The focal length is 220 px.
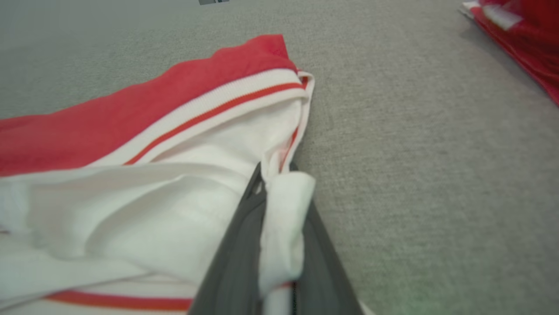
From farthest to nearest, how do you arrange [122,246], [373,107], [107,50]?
[107,50] → [373,107] → [122,246]

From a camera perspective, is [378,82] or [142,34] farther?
[142,34]

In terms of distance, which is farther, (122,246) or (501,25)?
(501,25)

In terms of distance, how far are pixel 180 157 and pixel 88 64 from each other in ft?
0.538

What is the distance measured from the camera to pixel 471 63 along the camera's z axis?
0.395 feet

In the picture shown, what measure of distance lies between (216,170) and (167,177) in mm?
22

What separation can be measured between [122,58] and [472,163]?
24.4 centimetres

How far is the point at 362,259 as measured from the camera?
74 millimetres

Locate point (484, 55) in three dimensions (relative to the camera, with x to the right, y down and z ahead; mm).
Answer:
(125, -60, 124)

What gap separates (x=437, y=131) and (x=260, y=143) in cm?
8.2

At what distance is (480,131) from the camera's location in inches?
3.75

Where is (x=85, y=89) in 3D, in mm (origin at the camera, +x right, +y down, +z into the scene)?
(-144, -49, 155)

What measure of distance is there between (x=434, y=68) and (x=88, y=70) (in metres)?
0.253

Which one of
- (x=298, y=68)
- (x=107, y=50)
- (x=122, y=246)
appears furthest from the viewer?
(x=107, y=50)

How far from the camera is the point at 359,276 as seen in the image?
0.071 meters

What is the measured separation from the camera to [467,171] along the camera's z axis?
8.6 centimetres

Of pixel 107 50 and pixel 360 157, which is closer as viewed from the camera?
pixel 360 157

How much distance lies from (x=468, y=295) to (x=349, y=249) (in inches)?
1.54

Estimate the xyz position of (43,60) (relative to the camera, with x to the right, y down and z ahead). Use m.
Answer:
(-0.238, -0.096, 0.204)

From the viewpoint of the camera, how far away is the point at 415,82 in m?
0.116

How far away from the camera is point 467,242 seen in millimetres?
73

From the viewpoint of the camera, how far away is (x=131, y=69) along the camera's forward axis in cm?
16.1

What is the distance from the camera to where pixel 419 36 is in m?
0.141
